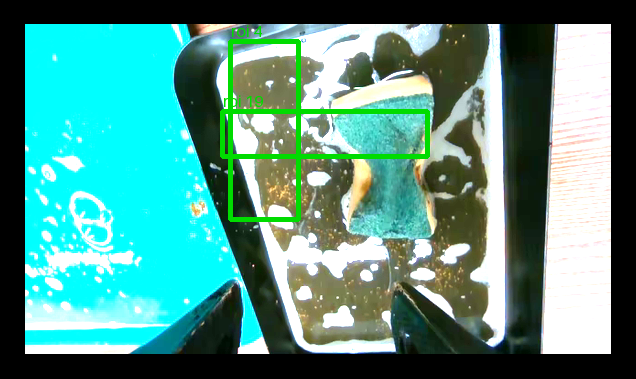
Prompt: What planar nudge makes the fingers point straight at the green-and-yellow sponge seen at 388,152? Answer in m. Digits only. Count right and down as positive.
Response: 0.041, -0.019

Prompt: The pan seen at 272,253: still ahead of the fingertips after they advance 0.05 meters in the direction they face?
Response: Yes.

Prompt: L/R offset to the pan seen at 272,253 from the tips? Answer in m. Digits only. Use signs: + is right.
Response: -0.035

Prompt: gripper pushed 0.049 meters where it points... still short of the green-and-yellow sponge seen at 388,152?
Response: Yes.

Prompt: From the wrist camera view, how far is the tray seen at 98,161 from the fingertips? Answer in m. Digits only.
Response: 0.233

